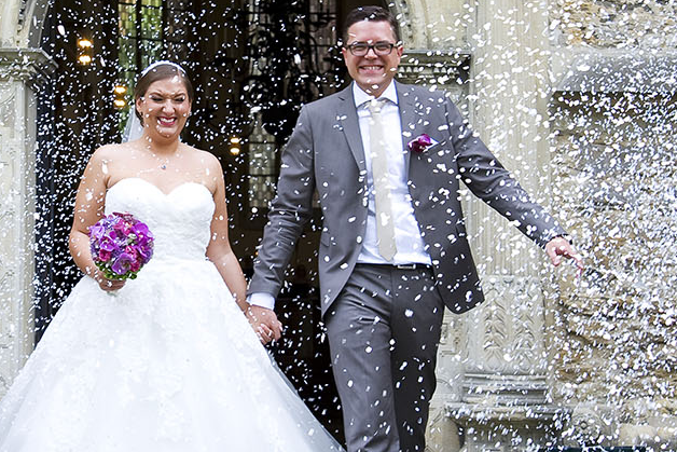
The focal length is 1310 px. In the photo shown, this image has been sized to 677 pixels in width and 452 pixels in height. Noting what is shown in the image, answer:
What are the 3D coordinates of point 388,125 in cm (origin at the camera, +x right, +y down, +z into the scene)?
(19, -38, 503)

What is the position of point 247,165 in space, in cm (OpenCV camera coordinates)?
(-82, -54, 1181)

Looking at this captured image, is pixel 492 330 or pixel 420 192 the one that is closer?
pixel 420 192

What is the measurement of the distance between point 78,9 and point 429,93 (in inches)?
162

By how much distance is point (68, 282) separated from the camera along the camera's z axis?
7.88 m

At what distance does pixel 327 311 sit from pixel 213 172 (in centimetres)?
87

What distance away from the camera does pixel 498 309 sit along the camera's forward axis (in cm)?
646

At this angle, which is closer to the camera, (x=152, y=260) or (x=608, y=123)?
(x=152, y=260)

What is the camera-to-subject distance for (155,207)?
5088mm

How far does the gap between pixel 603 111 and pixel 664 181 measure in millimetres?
448

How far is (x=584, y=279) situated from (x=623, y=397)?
588 mm

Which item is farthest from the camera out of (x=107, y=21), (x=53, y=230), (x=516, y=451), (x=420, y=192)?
(x=107, y=21)

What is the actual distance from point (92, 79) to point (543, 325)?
412cm

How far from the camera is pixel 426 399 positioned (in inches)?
194

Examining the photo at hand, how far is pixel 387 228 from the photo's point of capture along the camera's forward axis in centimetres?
484

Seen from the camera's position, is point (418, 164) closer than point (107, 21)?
Yes

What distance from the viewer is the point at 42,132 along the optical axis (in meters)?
6.95

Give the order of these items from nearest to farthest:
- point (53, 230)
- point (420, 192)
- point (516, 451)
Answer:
point (420, 192) < point (516, 451) < point (53, 230)

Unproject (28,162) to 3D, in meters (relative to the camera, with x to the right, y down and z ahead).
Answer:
(-1.58, -0.32, 6.61)

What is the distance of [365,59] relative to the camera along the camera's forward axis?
4.98 metres

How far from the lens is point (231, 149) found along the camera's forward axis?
1161 centimetres

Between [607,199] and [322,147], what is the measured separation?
210 cm

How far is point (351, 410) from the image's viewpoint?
15.2 feet
